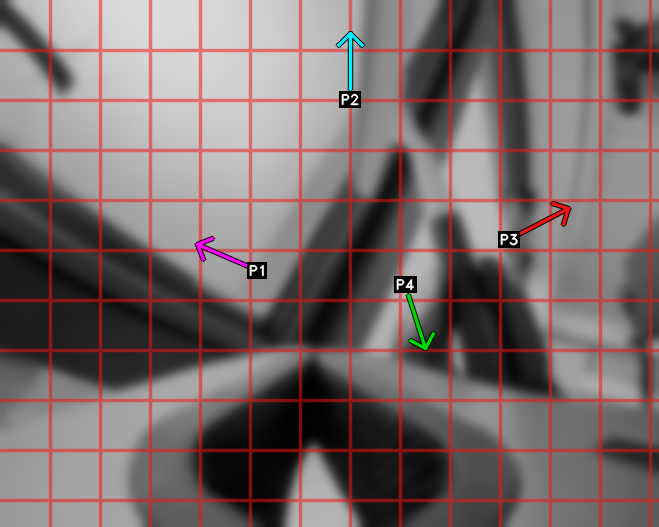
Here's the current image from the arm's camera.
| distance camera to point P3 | 2.008 metres |
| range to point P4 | 0.187 metres |
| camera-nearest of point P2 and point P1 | point P1 |
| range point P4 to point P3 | 2.489 metres |
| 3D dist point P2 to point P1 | 0.391 metres |
